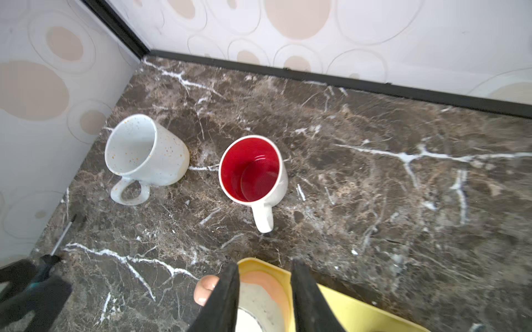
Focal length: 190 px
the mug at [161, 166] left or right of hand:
left
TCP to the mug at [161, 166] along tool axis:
18.9 cm
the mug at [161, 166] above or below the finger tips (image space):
above
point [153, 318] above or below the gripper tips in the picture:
below
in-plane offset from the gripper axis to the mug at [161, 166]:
left: 15.4 cm and down: 4.2 cm
